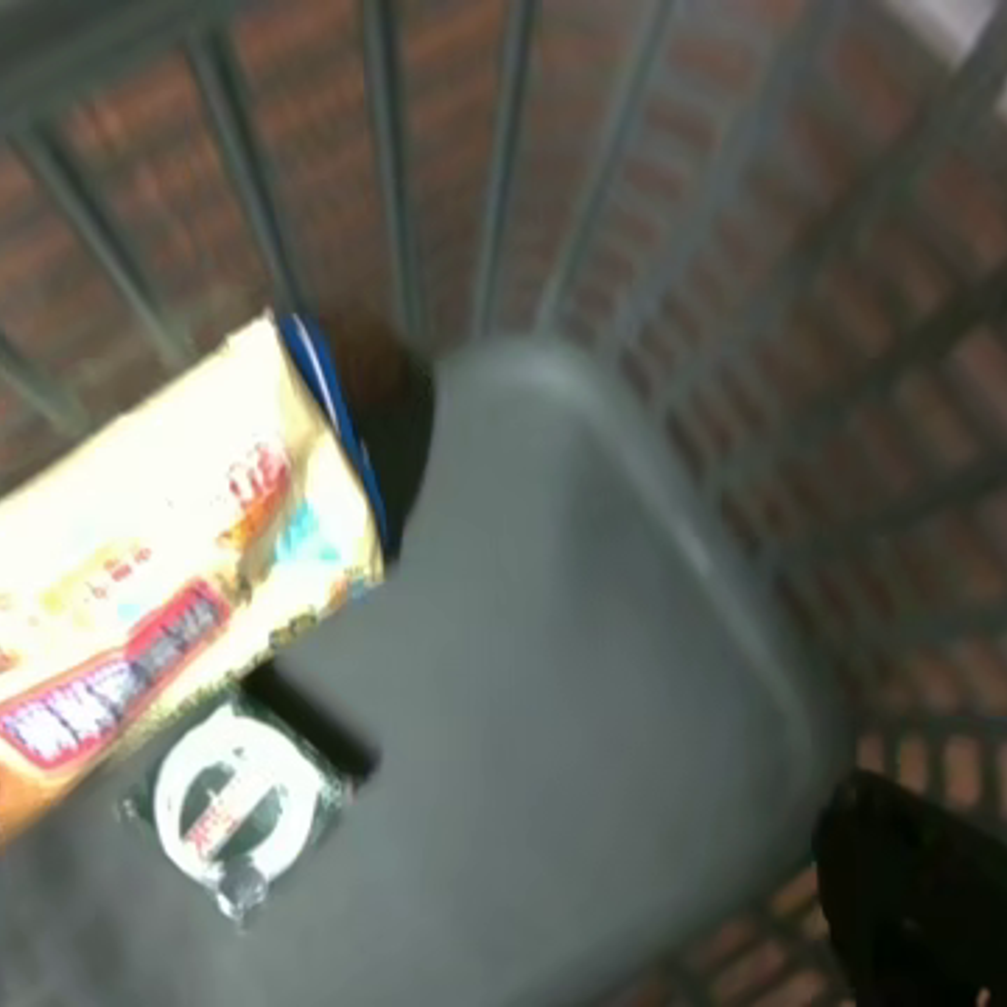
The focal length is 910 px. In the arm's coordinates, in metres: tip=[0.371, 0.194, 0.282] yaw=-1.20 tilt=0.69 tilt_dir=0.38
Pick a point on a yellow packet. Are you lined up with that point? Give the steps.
Yellow packet: pixel (54, 630)
Going straight down, the gripper lands at: (370, 753)
Error right in the image ~ -0.097 m
Error up in the image ~ 0.038 m
Image right, in the arm's axes = (cos(yaw), sin(yaw)) = (cos(-1.20), sin(-1.20)) = (0.362, -0.932)
Image up, in the arm's axes = (-sin(yaw), cos(yaw)) = (0.932, 0.362)
Move = error right * image right + error up * image up = -0.097 * (0.362, -0.932) + 0.038 * (0.932, 0.362) = (0.000, 0.104) m
New position = tip + move = (0.371, 0.194) + (0.000, 0.104) = (0.371, 0.298) m
Length of the move = sqrt(0.000**2 + 0.104**2) = 0.104 m
Lined up (within 0.02 m)? 0.104 >= 0.02, so no
